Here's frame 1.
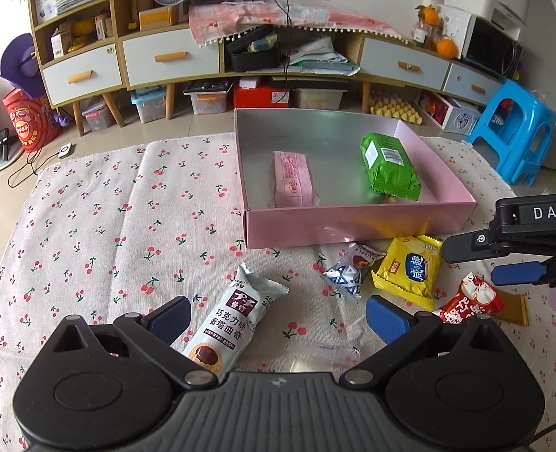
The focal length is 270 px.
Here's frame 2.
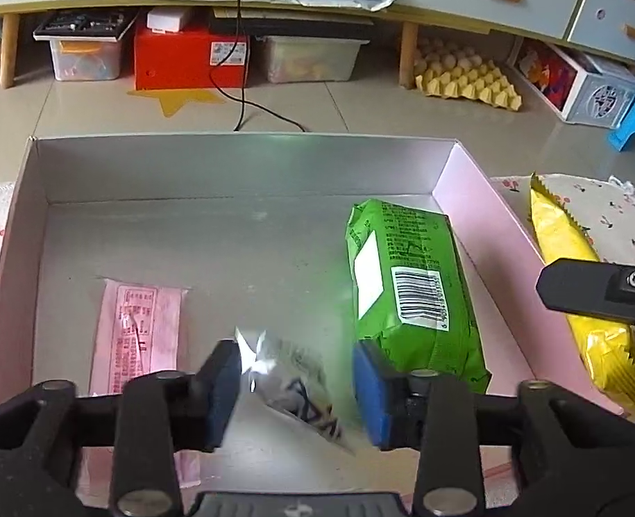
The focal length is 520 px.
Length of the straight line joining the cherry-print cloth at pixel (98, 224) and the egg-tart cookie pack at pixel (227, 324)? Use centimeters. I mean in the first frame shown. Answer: Roughly 19.2 cm in a straight line.
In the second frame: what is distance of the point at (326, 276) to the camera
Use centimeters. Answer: Maybe 26.5 cm.
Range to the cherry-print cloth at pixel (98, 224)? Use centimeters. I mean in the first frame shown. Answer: Looks like 24.7 cm.
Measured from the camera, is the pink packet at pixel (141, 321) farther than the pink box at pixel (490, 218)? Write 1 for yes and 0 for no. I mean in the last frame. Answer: 0
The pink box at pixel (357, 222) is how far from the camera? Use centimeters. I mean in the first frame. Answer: It's 22.5 cm away.
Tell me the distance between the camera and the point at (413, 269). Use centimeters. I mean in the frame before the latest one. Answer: Estimated at 21.6 cm.
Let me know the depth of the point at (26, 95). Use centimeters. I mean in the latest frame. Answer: 86.5 cm, roughly.
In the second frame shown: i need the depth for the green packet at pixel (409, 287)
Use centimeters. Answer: That's 20.9 cm.
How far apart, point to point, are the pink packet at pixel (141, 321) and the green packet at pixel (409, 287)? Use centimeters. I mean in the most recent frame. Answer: ~10.7 cm
